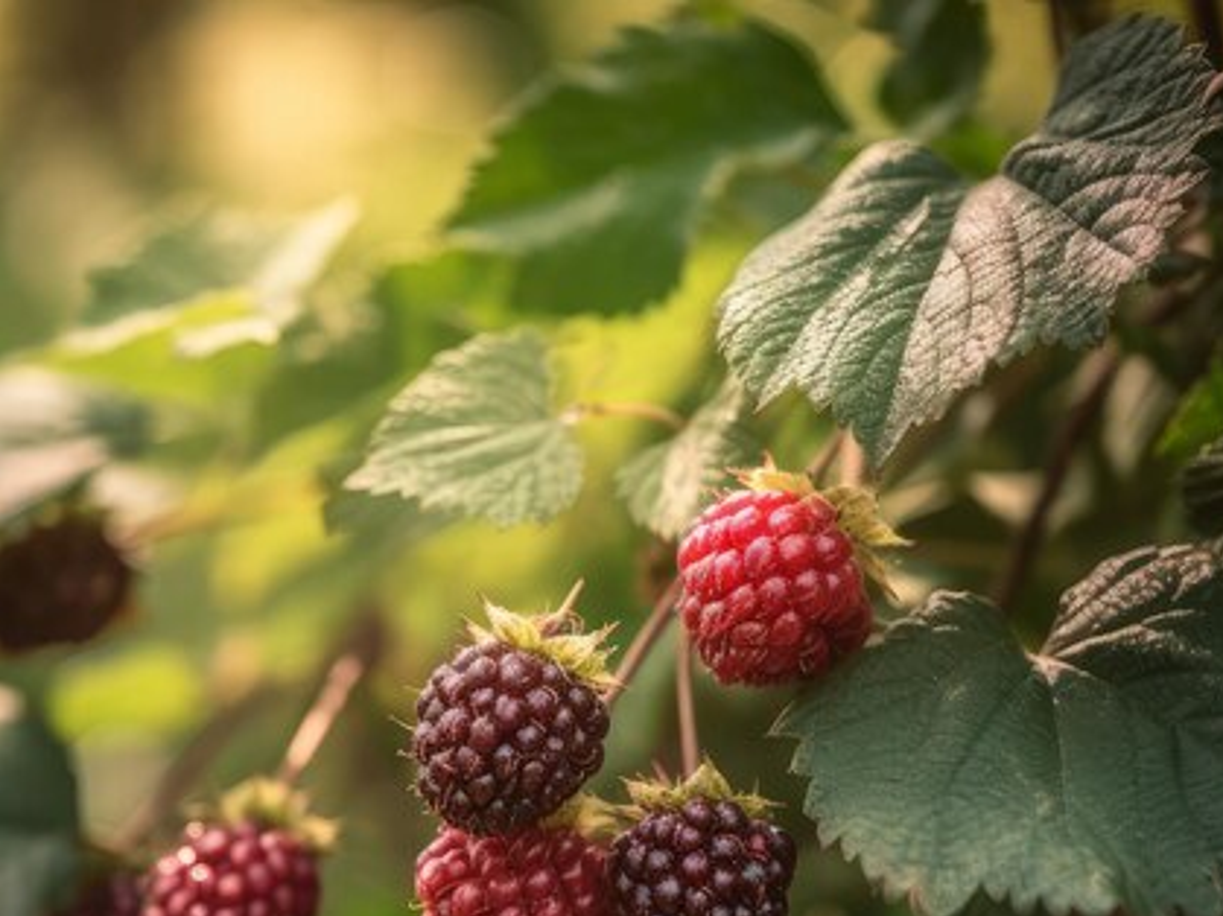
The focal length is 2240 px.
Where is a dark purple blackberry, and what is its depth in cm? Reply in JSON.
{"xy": [701, 899], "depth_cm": 22.1}
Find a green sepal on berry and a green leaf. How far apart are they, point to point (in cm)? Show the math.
Green sepal on berry: pixel (847, 517), depth ≈ 23.5 cm
Green leaf: pixel (1096, 748), depth ≈ 22.4 cm
Difference across the image ≈ 3.3 cm
Depth difference = 23.5 - 22.4 = 1.1 cm
Straight-line distance = √(difference across the image² + depth difference²) = √(3.3² + 1.1²) = 3.5 cm
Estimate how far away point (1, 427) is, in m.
0.328
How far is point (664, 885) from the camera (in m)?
0.224
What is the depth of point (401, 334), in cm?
31.1
